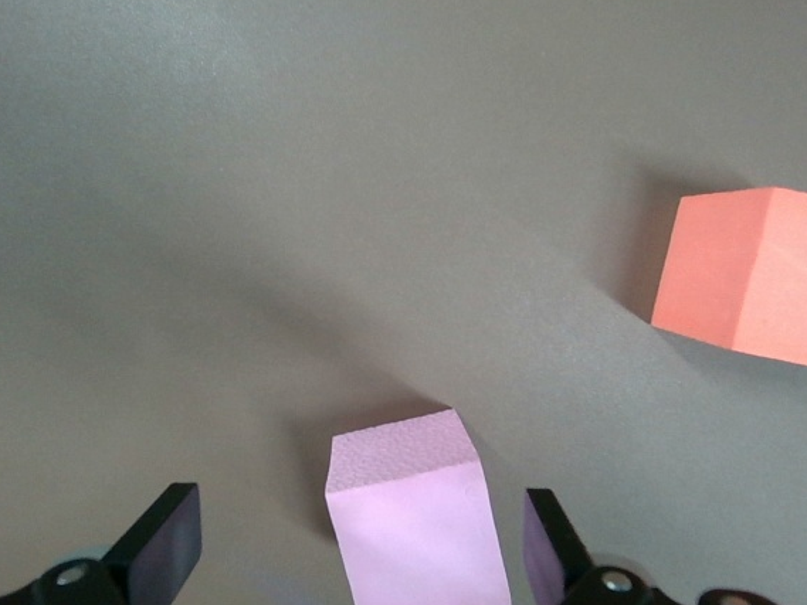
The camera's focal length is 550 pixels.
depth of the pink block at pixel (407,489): about 20.2 centimetres
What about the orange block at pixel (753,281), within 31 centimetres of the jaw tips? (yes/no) yes
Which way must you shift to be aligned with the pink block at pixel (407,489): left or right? right
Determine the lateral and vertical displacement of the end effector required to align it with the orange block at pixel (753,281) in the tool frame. right: 14.1 centimetres; up: 6.9 centimetres
